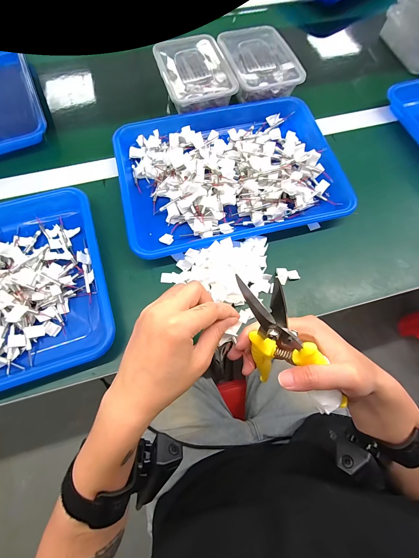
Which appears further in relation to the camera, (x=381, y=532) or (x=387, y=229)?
(x=387, y=229)

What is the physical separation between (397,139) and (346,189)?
18.8 centimetres

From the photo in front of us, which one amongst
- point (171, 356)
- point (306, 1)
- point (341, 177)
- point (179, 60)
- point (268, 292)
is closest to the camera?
point (171, 356)

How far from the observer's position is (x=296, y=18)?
66.4cm

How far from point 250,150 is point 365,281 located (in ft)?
0.847

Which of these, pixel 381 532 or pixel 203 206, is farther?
pixel 203 206

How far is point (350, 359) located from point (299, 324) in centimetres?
5.1

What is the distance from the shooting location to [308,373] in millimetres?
201

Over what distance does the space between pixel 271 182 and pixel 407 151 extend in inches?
10.58

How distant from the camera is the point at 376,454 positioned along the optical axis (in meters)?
0.255

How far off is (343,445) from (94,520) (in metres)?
0.246

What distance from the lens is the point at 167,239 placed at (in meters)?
0.354

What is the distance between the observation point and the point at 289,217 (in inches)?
14.47

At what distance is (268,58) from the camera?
0.435 m

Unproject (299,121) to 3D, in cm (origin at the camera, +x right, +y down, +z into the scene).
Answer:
(15.6, -27.5, 43.1)

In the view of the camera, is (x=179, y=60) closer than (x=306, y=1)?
Yes

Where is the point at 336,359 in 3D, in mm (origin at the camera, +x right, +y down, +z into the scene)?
(111, 70, 216)

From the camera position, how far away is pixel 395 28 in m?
0.525

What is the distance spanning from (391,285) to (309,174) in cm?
20.0

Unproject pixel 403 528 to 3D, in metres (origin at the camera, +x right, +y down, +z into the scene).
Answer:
(0.156, 0.201, 0.199)

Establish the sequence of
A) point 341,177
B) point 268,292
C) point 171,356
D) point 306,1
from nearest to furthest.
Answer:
1. point 171,356
2. point 268,292
3. point 341,177
4. point 306,1

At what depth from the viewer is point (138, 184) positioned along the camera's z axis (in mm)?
390

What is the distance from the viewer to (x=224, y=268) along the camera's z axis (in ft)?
1.082
